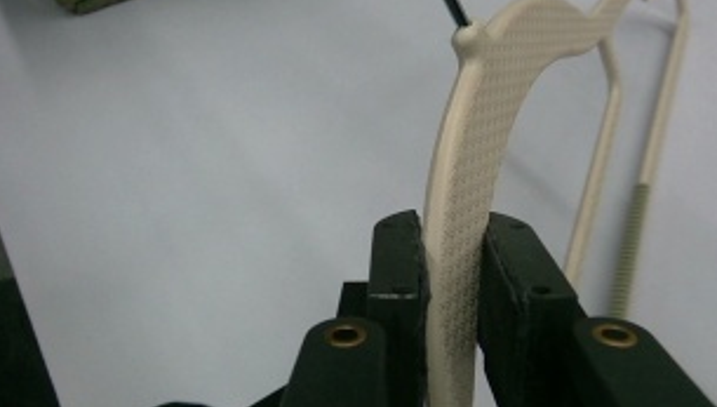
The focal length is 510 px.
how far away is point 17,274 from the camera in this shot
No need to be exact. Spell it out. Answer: two hundred four millimetres
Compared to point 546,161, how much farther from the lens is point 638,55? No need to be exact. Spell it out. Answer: thirty-seven millimetres
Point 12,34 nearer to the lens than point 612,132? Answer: no
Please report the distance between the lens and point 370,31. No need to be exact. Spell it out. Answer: two hundred seventy-nine millimetres
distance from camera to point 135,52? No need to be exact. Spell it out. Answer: two hundred eighty millimetres
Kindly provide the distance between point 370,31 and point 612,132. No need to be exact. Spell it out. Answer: one hundred thirty-six millimetres
